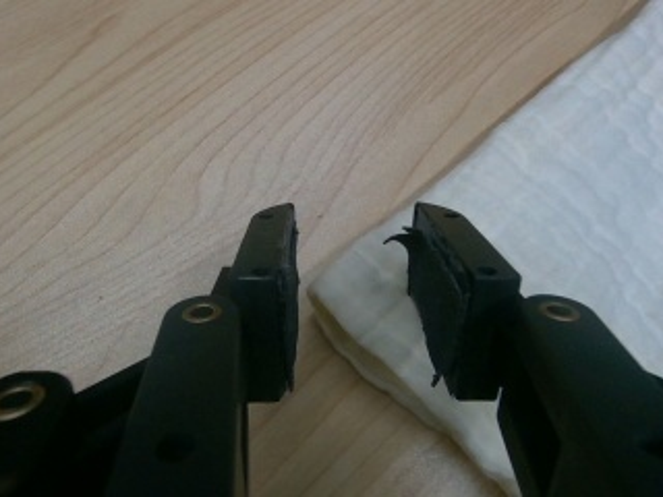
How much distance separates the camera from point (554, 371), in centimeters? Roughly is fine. ~6 centimeters.
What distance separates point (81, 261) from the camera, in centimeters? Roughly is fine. ~12 centimeters.
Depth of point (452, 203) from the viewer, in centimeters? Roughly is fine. ~14 centimeters.
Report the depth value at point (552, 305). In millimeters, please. ~75 millimeters.
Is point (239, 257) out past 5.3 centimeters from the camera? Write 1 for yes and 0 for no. 1
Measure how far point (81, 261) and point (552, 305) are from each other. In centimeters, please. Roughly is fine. ~12 centimeters.
